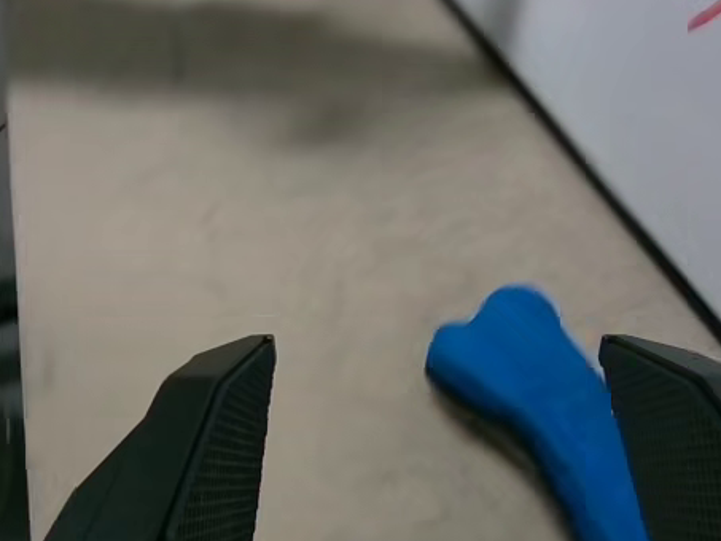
Q: Compute the depth of the eraser located at column 551, row 425 in camera coordinates. Spell it out.
A: fifteen centimetres
Q: Find the depth of the spot at pixel column 322, row 406. Spell it out.
A: seventeen centimetres
Q: closer to camera: the spot at pixel column 376, row 540 or the spot at pixel column 378, row 151?
A: the spot at pixel column 376, row 540
